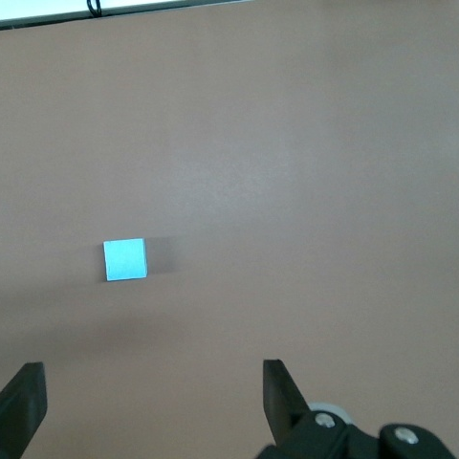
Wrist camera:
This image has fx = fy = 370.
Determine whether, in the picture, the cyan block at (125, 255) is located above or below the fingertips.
above
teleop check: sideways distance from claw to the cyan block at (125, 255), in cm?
left by 6.7
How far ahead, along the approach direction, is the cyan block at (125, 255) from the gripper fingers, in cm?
39.0
